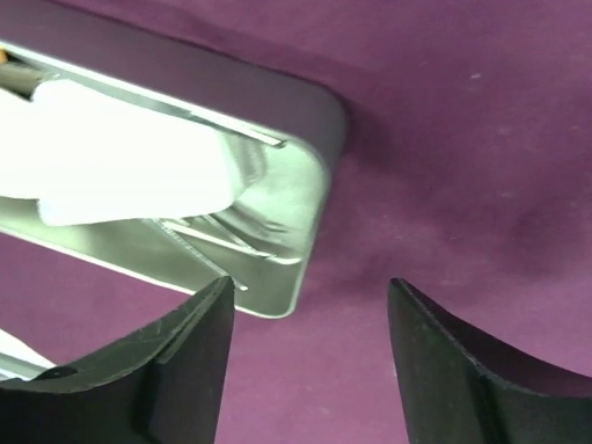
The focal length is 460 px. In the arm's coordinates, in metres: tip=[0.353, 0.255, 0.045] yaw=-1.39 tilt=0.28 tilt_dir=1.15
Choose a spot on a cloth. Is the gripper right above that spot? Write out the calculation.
Cloth: pixel (504, 75)
Spot straight below the gripper: (330, 224)
Error right in the picture ≈ 0.047 m
Error up in the picture ≈ 0.064 m
Picture right, in the arm's axes = (cos(yaw), sin(yaw)) = (cos(-1.39), sin(-1.39)) = (0.180, -0.984)
Picture up, in the arm's axes = (-sin(yaw), cos(yaw)) = (0.984, 0.180)
Move = error right · picture right + error up · picture up = 0.047 · (0.180, -0.984) + 0.064 · (0.984, 0.180) = (0.071, -0.035) m
New position = tip + move = (0.353, 0.255) + (0.071, -0.035) = (0.424, 0.220) m
Length of the move = √(0.071² + (-0.035)²) = 0.079 m
Lined up (within 0.02 m)? 0.079 ≥ 0.02, so no
